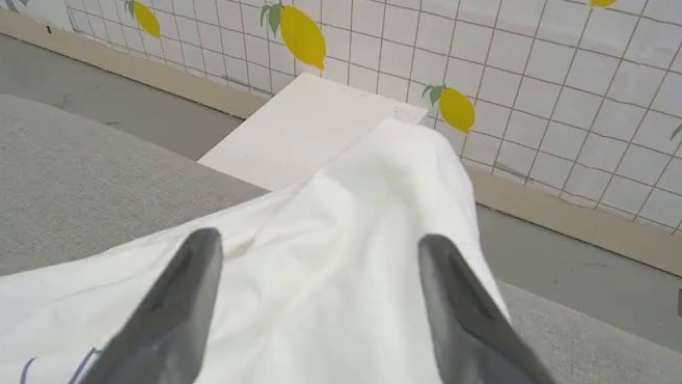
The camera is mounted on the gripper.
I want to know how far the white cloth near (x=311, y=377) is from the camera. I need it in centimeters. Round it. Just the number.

18

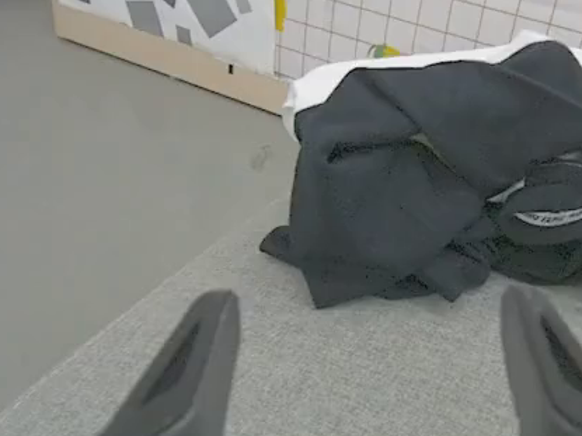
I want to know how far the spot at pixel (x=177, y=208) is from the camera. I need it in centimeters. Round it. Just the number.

110

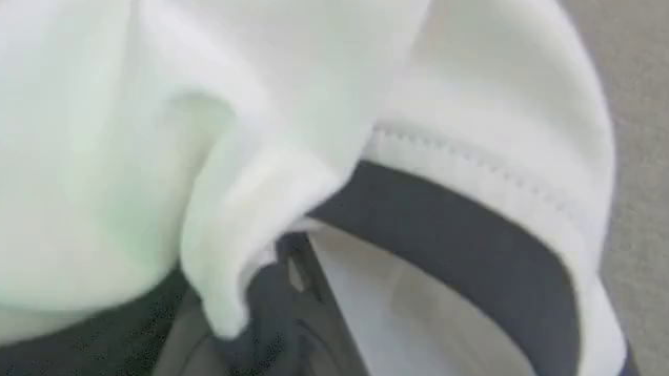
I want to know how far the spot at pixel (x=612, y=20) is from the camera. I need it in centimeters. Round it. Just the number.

22

